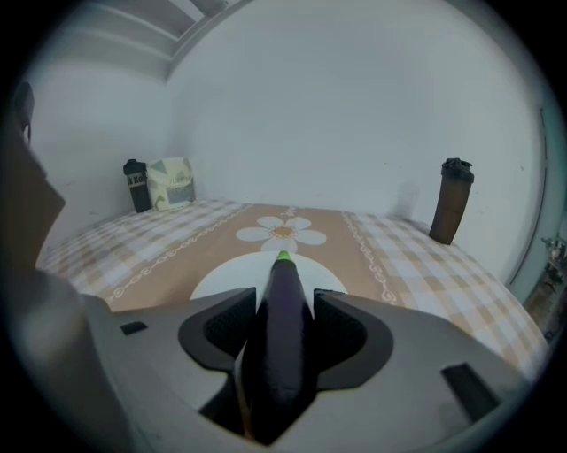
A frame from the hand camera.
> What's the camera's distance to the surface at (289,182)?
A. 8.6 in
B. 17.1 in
B
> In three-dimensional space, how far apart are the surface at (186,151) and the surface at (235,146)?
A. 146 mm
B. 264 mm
B
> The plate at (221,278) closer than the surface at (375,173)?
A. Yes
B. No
A
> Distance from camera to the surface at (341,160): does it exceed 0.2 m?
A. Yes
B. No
A
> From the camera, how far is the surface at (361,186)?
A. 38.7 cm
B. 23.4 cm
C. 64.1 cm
A
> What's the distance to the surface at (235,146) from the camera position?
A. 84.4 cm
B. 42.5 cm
B
